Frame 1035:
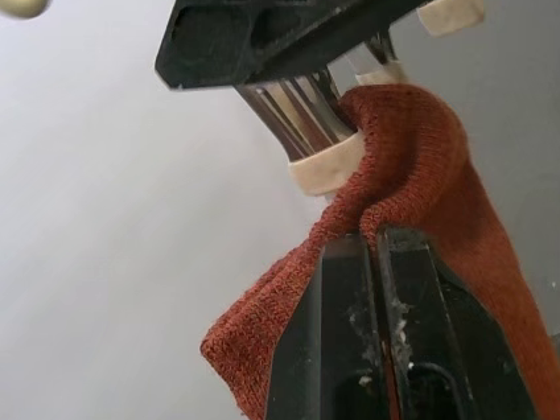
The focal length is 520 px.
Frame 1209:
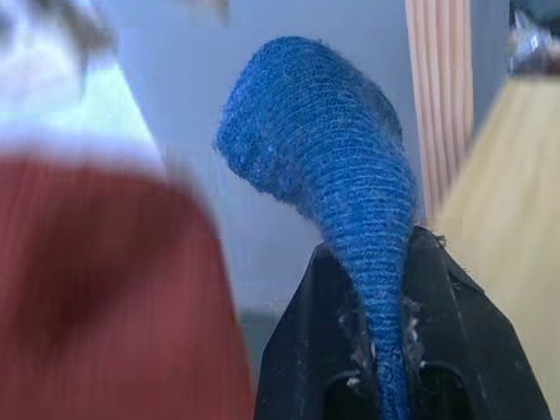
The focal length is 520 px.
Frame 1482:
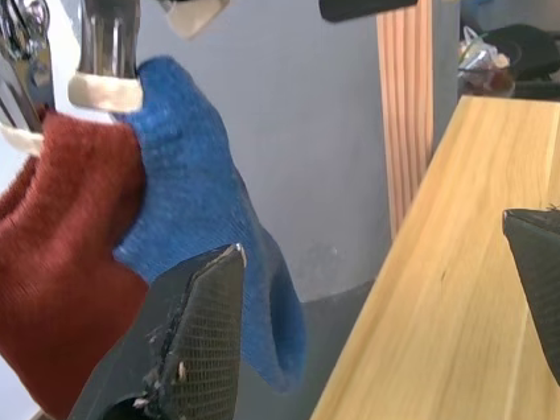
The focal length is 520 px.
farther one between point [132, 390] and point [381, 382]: point [381, 382]
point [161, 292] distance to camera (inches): 3.3
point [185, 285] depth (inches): 3.3
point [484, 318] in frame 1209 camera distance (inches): 2.7
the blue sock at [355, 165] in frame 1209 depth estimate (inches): 3.4
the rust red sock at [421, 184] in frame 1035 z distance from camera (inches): 4.3
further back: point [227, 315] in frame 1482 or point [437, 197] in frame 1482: point [437, 197] in frame 1482
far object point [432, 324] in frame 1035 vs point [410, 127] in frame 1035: point [410, 127] in frame 1035
